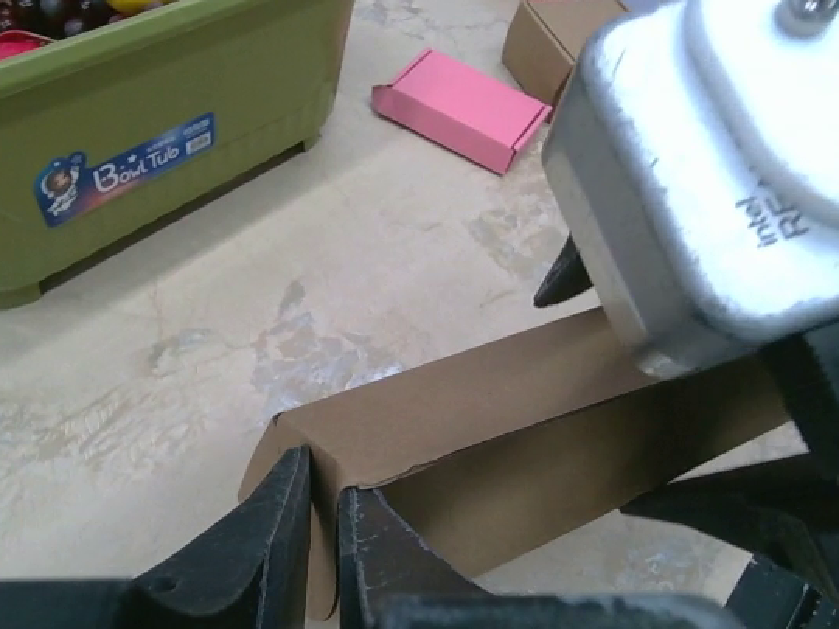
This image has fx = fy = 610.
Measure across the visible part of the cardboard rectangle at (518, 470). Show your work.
Physical size ≈ 6.2 cm
Edge pixels: (477, 349), (543, 543)
Size in pixels = √((543 - 477)² + (543 - 349)²) = 205 px
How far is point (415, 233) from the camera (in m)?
0.472
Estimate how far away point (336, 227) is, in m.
0.464
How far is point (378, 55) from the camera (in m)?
0.590
